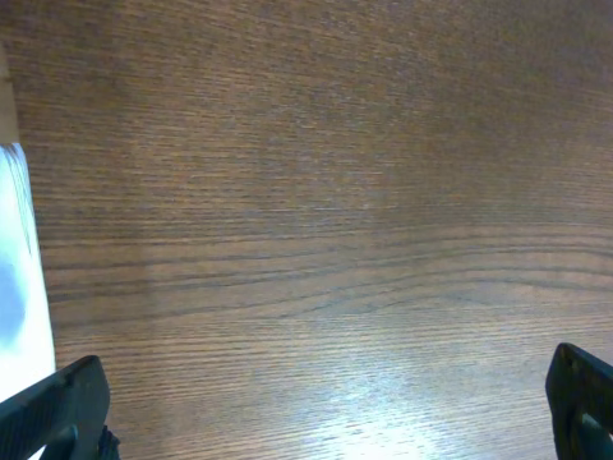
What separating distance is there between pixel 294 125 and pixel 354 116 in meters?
0.03

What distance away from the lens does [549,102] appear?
207 millimetres

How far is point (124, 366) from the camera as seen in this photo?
15.9 cm

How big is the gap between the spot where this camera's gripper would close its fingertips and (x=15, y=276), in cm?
8.3

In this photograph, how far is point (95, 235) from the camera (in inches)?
5.83

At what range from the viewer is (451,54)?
18.4 cm

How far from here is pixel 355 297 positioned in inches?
7.38

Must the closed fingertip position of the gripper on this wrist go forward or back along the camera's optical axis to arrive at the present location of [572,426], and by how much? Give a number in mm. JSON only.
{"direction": "back", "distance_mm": 20}

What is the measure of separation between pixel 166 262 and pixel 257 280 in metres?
0.04

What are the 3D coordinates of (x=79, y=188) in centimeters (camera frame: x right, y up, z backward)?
(-7.8, 1.4, -14.4)

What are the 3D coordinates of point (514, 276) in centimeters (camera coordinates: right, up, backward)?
(11.1, -2.5, -21.8)

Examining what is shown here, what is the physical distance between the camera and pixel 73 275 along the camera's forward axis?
0.15m

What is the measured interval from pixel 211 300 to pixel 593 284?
22.2cm

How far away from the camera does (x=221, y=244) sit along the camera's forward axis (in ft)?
0.54

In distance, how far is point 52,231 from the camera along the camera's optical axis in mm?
144

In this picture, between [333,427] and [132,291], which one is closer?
[132,291]

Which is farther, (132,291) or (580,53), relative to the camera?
(580,53)

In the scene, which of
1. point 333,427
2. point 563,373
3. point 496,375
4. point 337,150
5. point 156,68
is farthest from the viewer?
point 496,375

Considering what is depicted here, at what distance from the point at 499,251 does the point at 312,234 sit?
105mm

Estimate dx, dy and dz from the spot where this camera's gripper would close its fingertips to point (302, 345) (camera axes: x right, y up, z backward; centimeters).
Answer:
(-0.4, -1.7, -8.8)

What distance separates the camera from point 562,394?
3.08 inches

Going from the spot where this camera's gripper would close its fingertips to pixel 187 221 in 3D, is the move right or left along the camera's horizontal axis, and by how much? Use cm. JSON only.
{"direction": "left", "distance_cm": 4.7}

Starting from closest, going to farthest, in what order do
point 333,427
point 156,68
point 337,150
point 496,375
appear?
point 156,68
point 337,150
point 333,427
point 496,375

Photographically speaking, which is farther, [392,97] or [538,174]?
[538,174]

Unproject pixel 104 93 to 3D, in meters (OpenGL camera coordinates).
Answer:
(-0.069, 0.046, -0.142)

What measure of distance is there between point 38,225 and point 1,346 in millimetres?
46

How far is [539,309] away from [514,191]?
0.238 feet
